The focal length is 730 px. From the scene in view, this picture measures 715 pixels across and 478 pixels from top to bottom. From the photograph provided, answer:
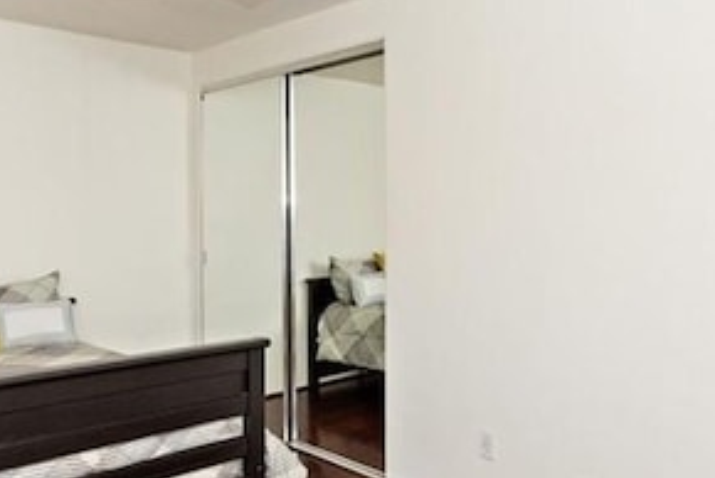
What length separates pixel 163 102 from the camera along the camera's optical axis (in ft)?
16.2

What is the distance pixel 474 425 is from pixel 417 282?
0.72m

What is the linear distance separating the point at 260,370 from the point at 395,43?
1756 millimetres

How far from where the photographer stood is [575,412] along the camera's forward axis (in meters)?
2.93

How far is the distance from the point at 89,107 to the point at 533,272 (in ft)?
9.90

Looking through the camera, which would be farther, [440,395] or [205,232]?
[205,232]

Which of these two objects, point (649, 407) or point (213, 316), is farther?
point (213, 316)

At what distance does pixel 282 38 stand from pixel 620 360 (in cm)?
266

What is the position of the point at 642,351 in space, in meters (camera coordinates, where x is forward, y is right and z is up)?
(2.70, 1.06, -0.42)

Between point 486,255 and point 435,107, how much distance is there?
75 centimetres

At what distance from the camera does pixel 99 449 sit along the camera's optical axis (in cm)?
247

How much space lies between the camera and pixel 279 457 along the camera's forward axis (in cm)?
299

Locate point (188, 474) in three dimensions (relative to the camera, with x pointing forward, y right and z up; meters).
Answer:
(2.69, -0.62, -0.86)

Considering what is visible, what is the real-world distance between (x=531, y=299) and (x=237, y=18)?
2.30m

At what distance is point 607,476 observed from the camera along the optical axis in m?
2.82

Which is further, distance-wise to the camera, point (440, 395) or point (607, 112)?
point (440, 395)

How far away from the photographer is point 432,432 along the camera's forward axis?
11.5 feet

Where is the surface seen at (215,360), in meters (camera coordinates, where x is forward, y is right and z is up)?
(2.77, -0.53, -0.46)

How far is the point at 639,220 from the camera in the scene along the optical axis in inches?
107

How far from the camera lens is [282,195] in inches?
181

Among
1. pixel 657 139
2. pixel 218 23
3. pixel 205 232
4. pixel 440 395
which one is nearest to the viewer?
pixel 657 139

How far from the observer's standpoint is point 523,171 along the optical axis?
10.2ft

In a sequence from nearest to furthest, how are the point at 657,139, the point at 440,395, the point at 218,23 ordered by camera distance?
the point at 657,139 < the point at 440,395 < the point at 218,23
